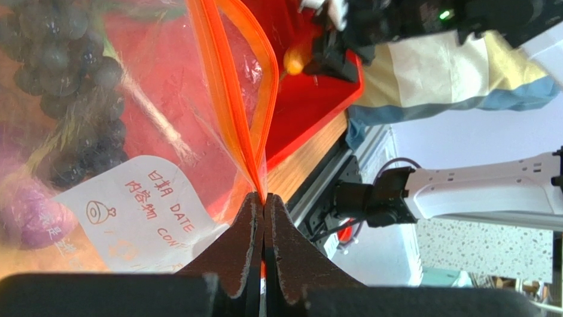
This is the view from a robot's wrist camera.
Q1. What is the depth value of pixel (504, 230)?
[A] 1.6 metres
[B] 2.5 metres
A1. B

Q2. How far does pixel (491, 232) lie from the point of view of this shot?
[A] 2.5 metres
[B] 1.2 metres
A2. A

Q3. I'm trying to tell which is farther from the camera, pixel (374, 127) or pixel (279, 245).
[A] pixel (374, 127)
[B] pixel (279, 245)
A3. A

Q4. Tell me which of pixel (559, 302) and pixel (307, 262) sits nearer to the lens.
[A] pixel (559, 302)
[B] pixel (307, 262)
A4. B

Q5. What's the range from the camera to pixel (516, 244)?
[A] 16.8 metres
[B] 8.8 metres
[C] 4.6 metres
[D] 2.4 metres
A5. D

